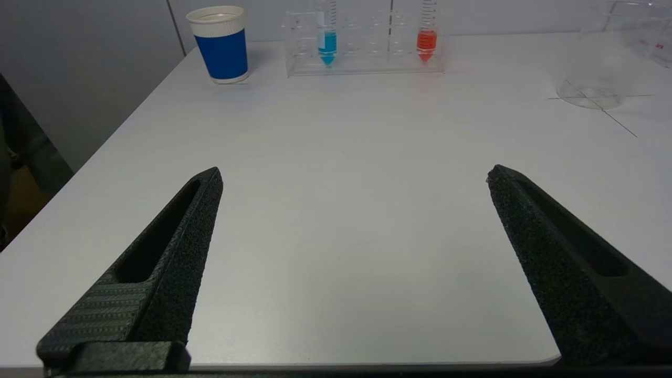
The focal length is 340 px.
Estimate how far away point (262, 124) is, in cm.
42.5
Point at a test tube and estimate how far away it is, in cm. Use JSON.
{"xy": [428, 35], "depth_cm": 49.6}
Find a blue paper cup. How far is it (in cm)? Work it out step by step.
Position in the image: (218, 21)
Edges: (199, 46), (245, 43)
Span in the image = sqrt((245 - 199)**2 + (46 - 43)**2) = 46 px
True span ~ 6.5 cm
Distance from the camera = focal length * true span / span in the image = 340 * 6.5 / 46 = 48.0 cm
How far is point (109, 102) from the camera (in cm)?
82.3
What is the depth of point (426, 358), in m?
0.21
